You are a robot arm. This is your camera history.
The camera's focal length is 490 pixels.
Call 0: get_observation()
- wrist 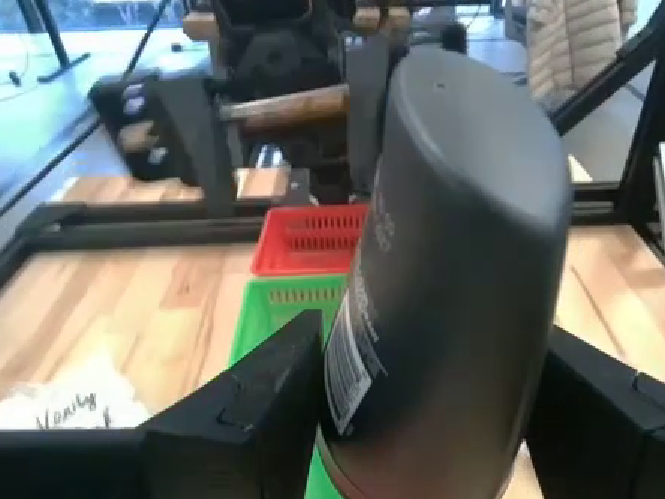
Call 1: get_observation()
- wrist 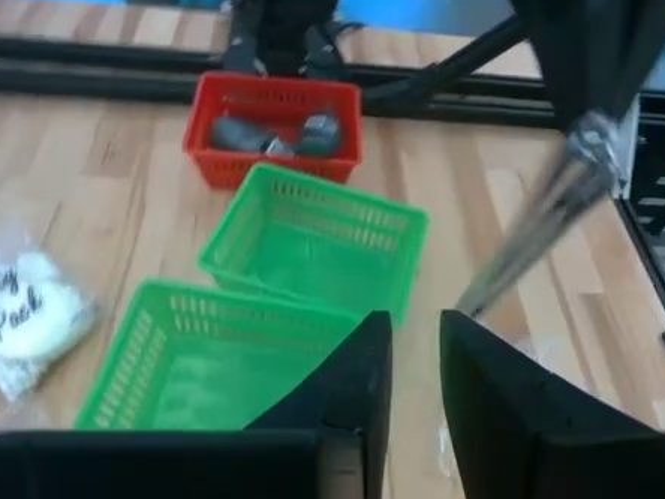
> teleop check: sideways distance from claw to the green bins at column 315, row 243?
6.7 centimetres to the left
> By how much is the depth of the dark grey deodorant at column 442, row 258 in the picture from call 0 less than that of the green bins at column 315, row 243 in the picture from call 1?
37.3 centimetres
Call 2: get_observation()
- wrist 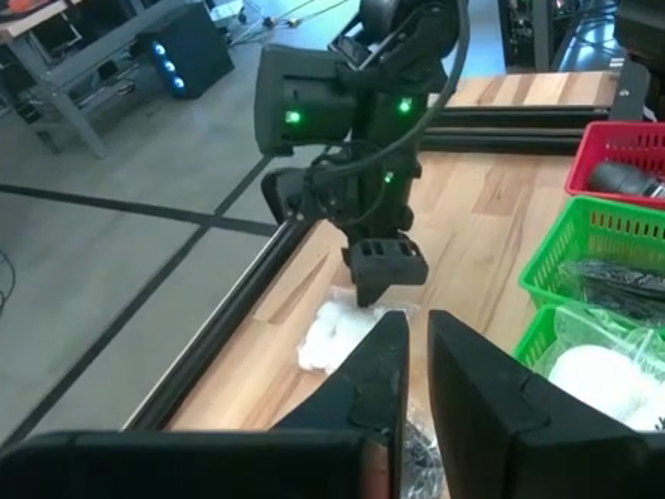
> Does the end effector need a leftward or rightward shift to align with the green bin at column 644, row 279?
Right
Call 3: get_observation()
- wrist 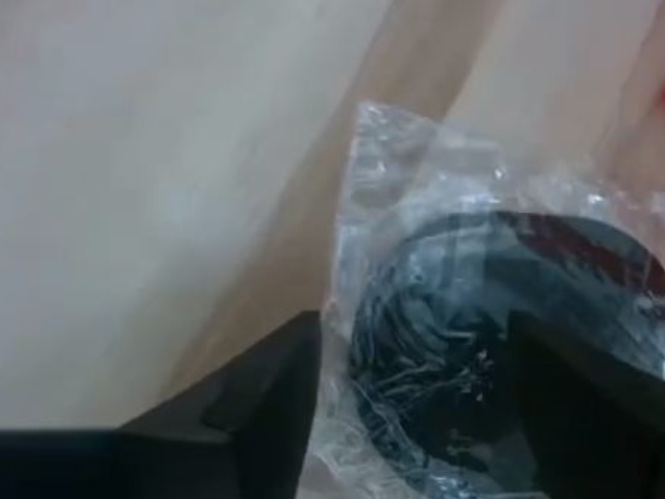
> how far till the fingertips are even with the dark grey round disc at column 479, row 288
1.7 centimetres
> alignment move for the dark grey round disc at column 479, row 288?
1.6 centimetres to the right; 0.3 centimetres up
